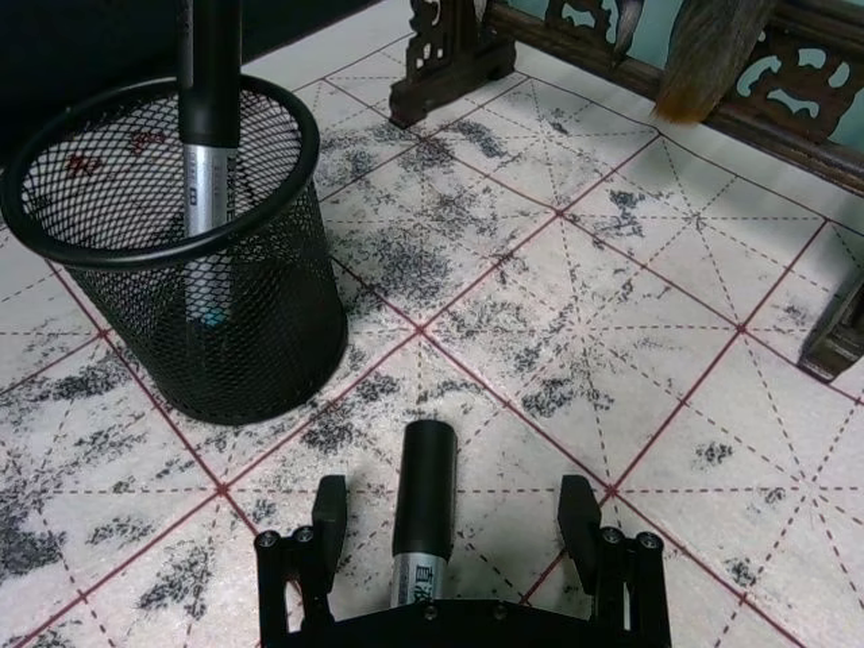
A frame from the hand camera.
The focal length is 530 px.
<question>Would you say the black cylinder located at column 427, row 478 is wider than 3.9 centimeters? Yes or no?</question>
<answer>no</answer>
<question>Before I go further, how long is the black cylinder located at column 427, row 478? Report lengths in centimeters. Roughly is fine.</question>
<answer>4 centimeters</answer>
